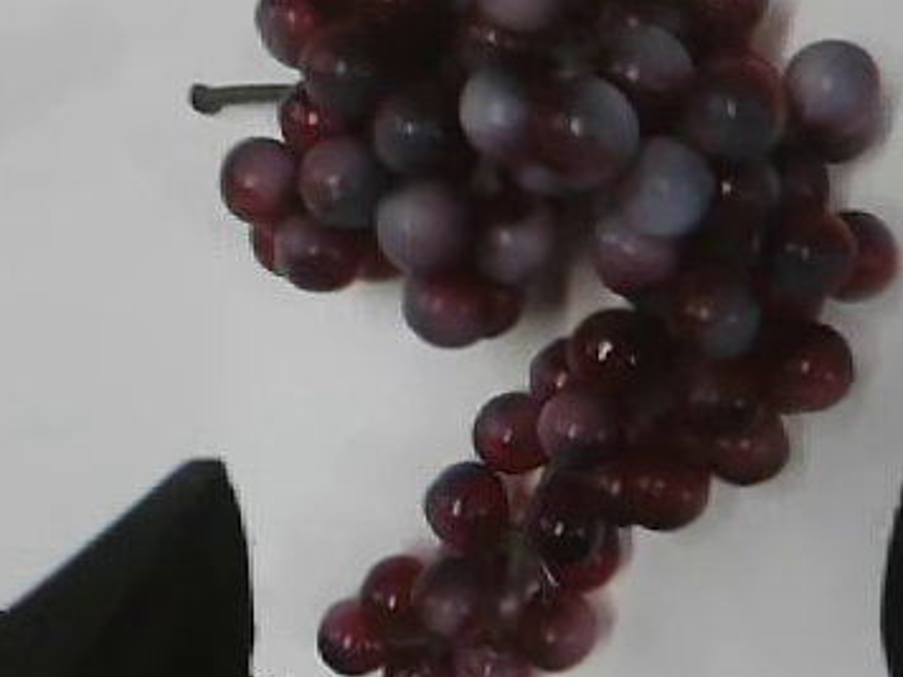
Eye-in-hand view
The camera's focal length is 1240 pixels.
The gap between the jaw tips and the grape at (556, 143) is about 0.109 m.
